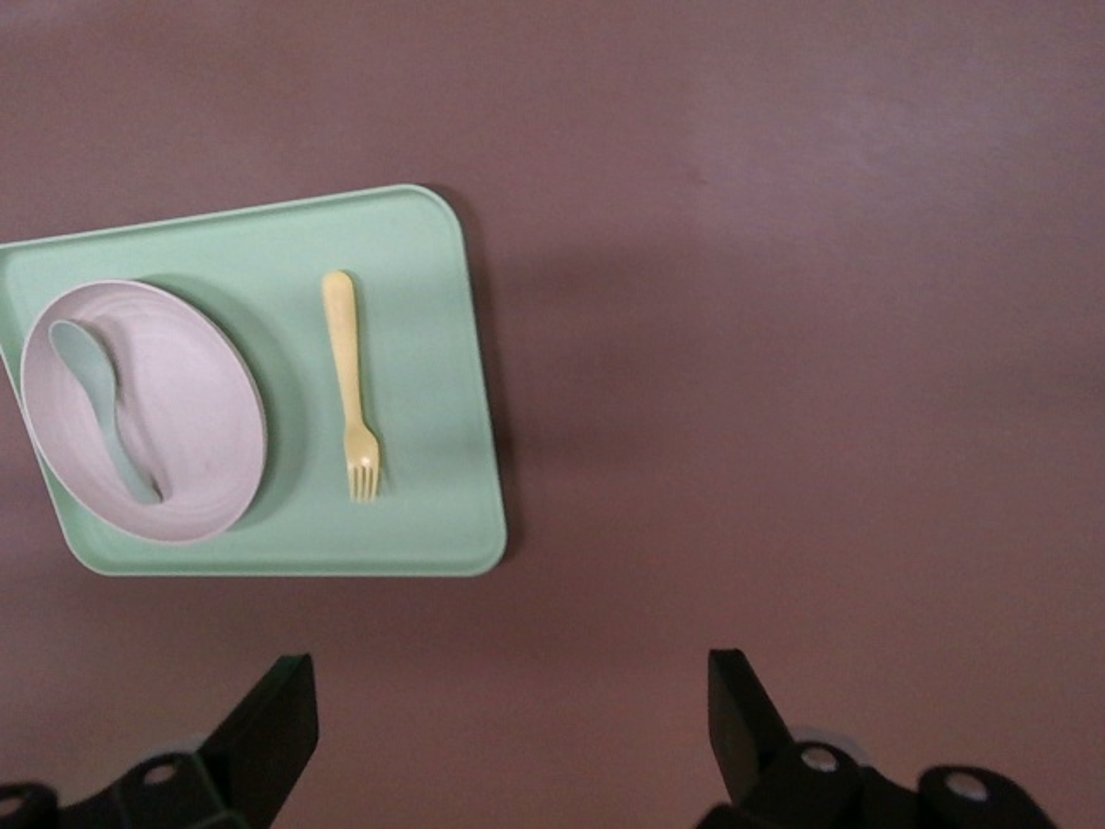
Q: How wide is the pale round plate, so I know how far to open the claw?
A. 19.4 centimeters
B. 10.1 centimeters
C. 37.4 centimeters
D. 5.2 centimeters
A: A
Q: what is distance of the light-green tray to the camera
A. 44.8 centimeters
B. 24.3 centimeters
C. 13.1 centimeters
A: A
